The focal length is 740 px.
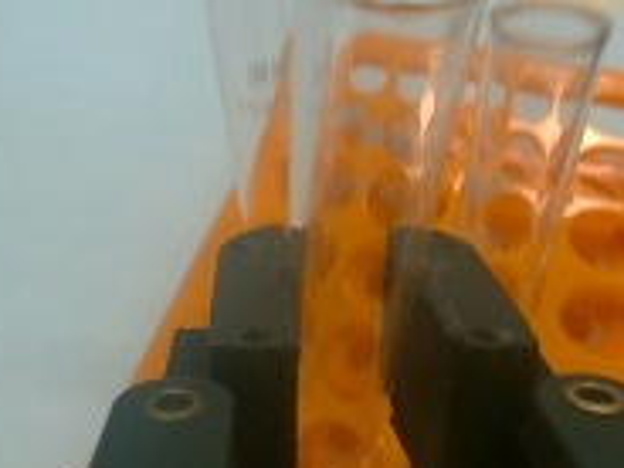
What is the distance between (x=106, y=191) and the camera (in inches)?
9.41

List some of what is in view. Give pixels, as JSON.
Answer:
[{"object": "glass tube", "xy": [381, 96]}]

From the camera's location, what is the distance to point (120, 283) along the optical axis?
21.3 cm

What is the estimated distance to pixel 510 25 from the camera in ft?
0.317

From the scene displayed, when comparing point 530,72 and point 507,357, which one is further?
point 530,72

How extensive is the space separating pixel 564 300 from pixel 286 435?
92mm

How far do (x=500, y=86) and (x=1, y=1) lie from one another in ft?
0.910

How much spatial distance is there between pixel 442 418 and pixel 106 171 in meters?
0.192

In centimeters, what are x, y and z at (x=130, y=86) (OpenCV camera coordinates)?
(-6.7, -5.4, 27.6)

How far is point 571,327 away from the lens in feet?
0.491

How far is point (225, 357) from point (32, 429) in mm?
126

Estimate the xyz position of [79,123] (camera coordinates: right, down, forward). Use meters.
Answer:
(-0.082, -0.039, 0.262)

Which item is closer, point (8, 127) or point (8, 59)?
point (8, 127)

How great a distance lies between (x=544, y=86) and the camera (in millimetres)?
97

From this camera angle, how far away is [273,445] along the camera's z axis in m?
0.077

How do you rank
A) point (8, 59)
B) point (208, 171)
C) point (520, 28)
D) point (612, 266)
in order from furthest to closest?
1. point (8, 59)
2. point (208, 171)
3. point (612, 266)
4. point (520, 28)

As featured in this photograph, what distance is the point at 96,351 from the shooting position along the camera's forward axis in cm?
19.7

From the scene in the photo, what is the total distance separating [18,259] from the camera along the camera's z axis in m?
0.218
